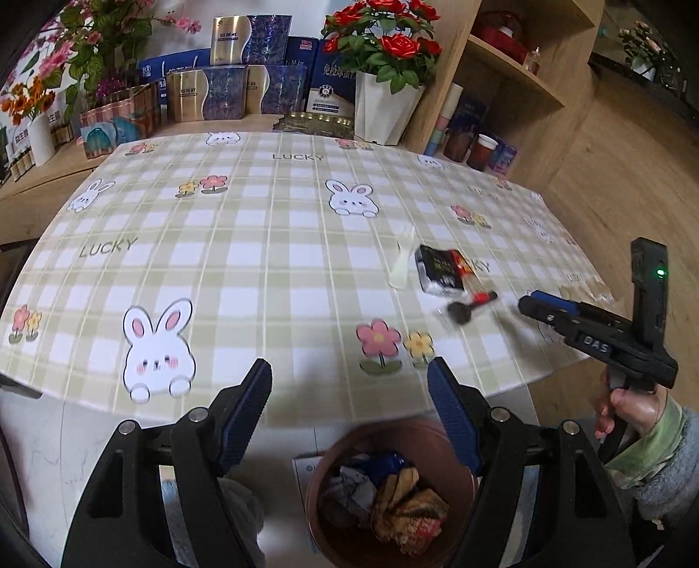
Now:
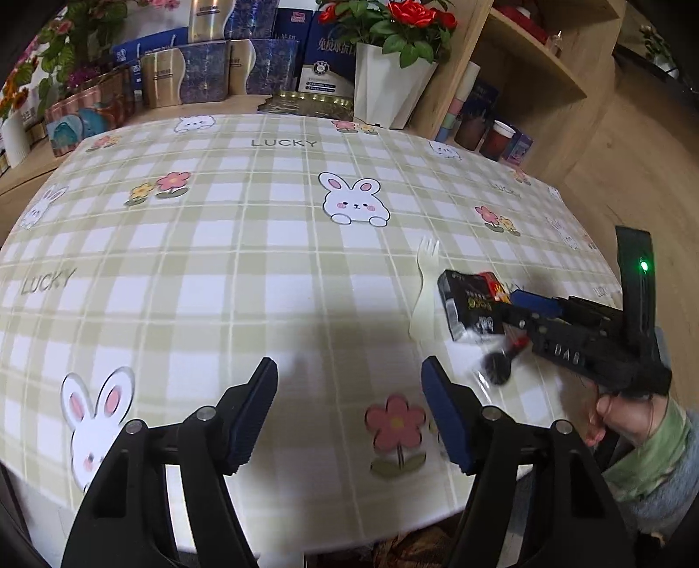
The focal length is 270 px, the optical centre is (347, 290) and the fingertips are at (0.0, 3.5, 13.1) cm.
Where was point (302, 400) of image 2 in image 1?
[313, 318]
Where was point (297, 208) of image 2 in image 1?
[310, 203]
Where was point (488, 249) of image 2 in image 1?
[458, 235]
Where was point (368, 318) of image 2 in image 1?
[360, 272]
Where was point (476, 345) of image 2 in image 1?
[442, 296]
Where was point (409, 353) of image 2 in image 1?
[388, 295]
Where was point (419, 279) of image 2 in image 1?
[397, 250]
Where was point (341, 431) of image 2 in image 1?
[340, 339]
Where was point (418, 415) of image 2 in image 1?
[395, 334]
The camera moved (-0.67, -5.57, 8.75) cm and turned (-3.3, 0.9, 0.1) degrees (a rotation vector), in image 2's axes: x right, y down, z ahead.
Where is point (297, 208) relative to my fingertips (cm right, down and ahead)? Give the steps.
Match in image 1: (310, 203)
Lens distortion: too large to triangulate
Depth: about 24.7 cm
Right of the camera: about -4.8 cm
Down from the camera: about -7.8 cm
From the fingertips = (right, down, depth) - fingertips = (-4.8, -7.8, 24.7) - (0.0, 3.5, 13.1) = (-4.8, -11.3, 11.6) cm
Between the fingers? no
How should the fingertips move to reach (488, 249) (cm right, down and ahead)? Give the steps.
Match in image 1: (458, 235)
Lens distortion: too large to triangulate
Depth: about 28.9 cm
Right of the camera: about 16.9 cm
Down from the camera: about -4.9 cm
From the fingertips = (right, down, depth) - fingertips = (16.9, -4.9, 28.9) - (0.0, 3.5, 13.1) = (16.9, -8.4, 15.8) cm
Between the fingers? no
